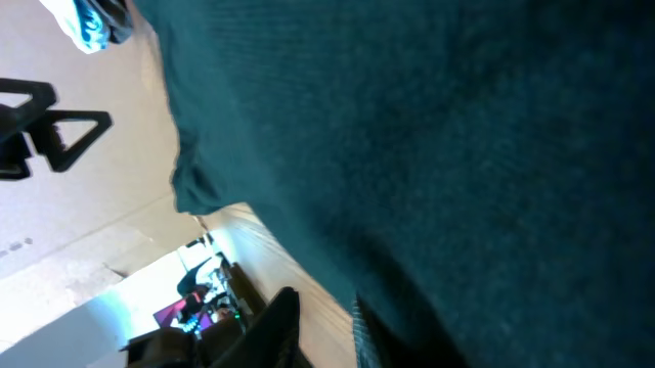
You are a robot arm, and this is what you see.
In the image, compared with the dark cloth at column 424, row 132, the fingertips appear lower.
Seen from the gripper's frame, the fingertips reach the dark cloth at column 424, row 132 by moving 0.020 m right, 0.053 m up and 0.007 m back.
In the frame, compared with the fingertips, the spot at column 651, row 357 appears lower.
